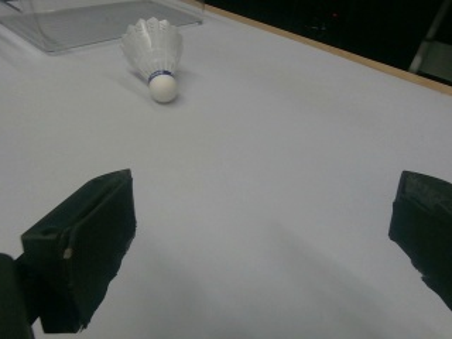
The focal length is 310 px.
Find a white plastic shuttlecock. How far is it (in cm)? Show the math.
Location: (151, 38)
Edge pixels: (138, 20), (177, 88)
Span in pixels = √((177 - 138)² + (88 - 20)²) = 78 px
Actual span ≈ 7.8 cm
Distance = focal length × actual span / span in pixels = 310 × 7.8 / 78 = 31.0 cm
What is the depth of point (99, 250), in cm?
7.1
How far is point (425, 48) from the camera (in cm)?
142.1
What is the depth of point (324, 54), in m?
0.428
